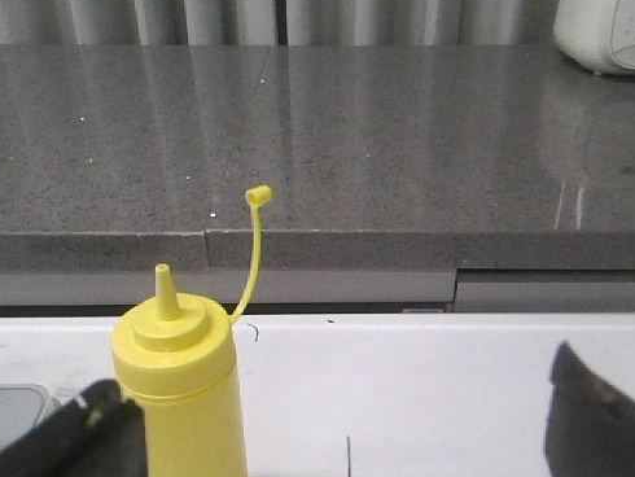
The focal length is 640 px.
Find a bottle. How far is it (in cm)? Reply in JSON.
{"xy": [174, 354], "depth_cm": 31.3}
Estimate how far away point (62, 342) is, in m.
0.57
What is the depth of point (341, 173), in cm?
65.8
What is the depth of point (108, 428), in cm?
10.1
